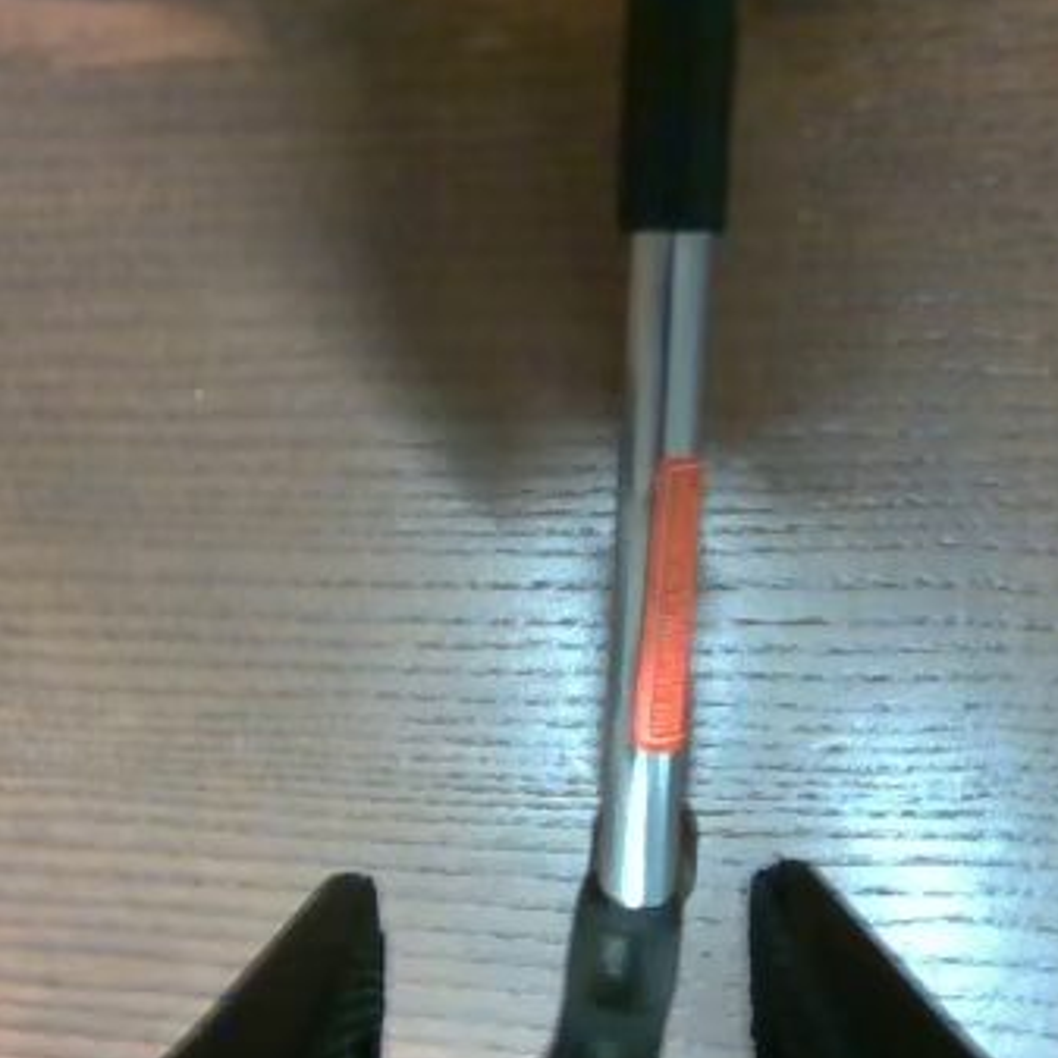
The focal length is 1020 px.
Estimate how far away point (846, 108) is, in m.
0.125
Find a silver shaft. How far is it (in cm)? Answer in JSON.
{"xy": [642, 820], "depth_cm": 12.5}
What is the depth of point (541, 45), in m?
0.125
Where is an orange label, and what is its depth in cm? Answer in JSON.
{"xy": [663, 692], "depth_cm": 12.1}
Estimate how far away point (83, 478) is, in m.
0.150
